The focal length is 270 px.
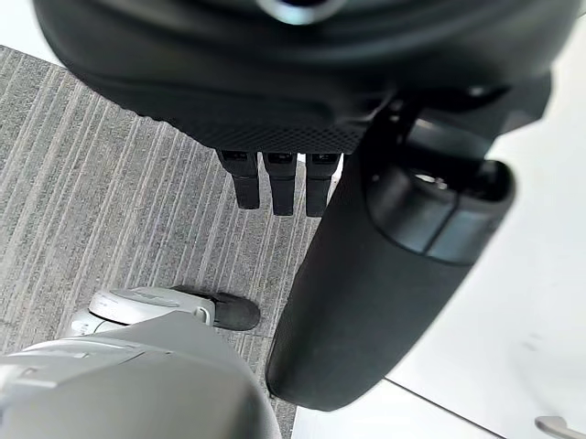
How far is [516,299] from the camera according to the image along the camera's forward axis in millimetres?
268

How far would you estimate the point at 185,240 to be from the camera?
1.879ft

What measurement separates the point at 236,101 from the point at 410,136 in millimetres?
32

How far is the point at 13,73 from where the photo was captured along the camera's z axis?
0.505 meters

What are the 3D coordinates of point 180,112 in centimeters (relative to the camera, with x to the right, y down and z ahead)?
(-2.6, -2.5, 5.8)

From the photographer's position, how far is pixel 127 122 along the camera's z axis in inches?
22.21

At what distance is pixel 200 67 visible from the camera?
45 millimetres

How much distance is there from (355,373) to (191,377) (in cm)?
10.9

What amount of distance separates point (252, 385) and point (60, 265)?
1.758 ft

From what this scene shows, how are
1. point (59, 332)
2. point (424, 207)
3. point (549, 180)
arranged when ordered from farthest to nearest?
point (59, 332) > point (549, 180) > point (424, 207)

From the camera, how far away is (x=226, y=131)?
7.8cm

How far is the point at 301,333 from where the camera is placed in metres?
0.064

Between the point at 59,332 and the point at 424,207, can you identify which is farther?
the point at 59,332

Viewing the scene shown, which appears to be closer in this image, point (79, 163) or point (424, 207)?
point (424, 207)

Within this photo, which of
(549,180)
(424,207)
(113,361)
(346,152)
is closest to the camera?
(424,207)

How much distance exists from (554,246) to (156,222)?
617 millimetres

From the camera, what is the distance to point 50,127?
51.4 centimetres

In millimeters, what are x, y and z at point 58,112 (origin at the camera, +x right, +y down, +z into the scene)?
(-478, -232, 522)

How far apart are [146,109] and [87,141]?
2.088 feet

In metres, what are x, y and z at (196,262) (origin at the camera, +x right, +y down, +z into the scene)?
(-0.230, 0.062, 0.574)

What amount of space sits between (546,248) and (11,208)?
2.580 ft

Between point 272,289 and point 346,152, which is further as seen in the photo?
point 272,289

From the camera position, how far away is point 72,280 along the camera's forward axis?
49.7cm
